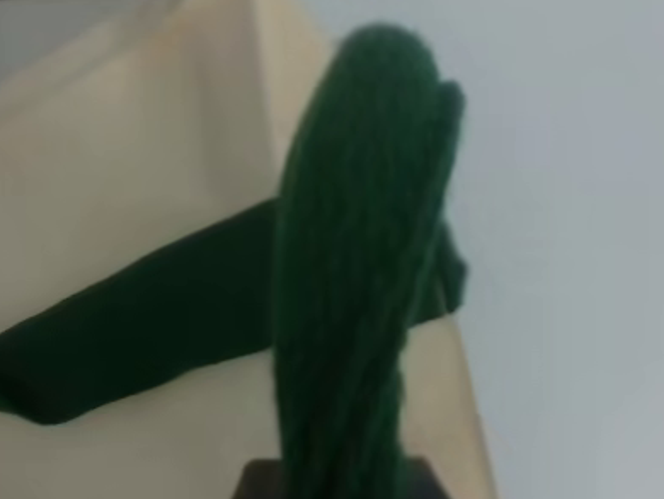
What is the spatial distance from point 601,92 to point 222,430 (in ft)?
0.794

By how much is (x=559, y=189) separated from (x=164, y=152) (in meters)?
0.185

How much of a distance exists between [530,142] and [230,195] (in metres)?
0.148

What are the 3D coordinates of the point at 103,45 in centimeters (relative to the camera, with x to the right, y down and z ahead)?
(-10.2, -9.1, 46.0)

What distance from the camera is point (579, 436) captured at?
46.6cm

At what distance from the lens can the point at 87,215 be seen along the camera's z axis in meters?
0.439

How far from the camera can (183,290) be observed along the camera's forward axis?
1.381 ft

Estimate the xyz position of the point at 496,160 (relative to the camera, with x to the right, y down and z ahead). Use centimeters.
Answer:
(7.7, -4.1, 48.8)

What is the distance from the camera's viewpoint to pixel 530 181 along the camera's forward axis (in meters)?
0.489

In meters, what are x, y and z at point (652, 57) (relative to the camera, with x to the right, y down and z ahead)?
(0.155, -0.093, 0.514)

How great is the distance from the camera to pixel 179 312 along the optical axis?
42.0 centimetres

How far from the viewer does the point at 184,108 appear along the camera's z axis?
45.4 cm

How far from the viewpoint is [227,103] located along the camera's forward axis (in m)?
0.455

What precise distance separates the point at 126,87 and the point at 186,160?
1.71 inches

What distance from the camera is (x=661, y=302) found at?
48.8 centimetres

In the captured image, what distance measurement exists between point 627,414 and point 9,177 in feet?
0.959

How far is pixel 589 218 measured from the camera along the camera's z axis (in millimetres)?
490

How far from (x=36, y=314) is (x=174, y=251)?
2.51 inches
